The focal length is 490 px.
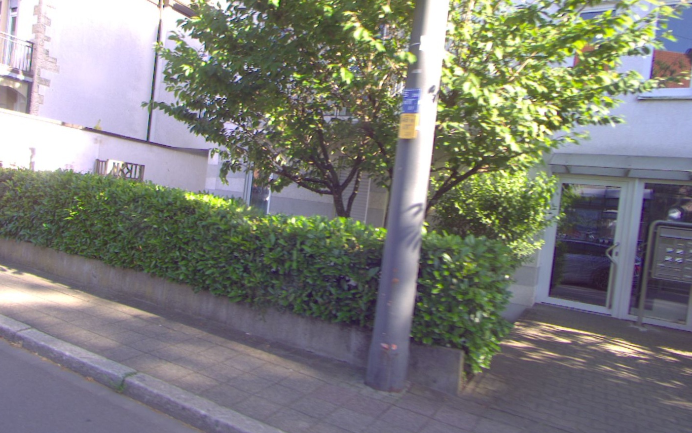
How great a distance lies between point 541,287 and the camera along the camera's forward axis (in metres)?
8.39

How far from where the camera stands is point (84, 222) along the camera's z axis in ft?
20.3

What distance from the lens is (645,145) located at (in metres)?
7.77

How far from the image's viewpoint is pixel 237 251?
507cm

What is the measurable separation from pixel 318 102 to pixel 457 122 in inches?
68.5

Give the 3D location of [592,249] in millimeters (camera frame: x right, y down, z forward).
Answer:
(6923, 900, 14413)

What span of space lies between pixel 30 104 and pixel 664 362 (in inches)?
680

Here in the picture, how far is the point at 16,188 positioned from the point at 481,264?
6776 millimetres

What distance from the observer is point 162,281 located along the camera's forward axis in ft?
18.4

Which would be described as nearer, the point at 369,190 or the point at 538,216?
the point at 538,216

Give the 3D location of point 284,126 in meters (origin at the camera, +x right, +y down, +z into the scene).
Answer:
(-0.72, -1.01, 5.66)

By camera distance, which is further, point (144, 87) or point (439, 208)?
point (144, 87)

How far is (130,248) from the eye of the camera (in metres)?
5.86

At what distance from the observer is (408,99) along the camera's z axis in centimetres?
403

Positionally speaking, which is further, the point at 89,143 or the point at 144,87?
the point at 144,87

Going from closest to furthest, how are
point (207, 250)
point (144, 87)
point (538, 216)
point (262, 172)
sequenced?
point (207, 250) → point (538, 216) → point (262, 172) → point (144, 87)

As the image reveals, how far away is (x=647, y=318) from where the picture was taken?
26.1ft

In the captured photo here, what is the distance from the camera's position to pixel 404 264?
4.02 meters

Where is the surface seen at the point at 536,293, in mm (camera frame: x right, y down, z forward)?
(3053, 1191, 8148)

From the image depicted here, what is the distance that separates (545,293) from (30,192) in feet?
26.8

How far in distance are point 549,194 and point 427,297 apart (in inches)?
132

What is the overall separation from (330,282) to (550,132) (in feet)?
8.32

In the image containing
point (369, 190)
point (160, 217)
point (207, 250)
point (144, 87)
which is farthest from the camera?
point (144, 87)
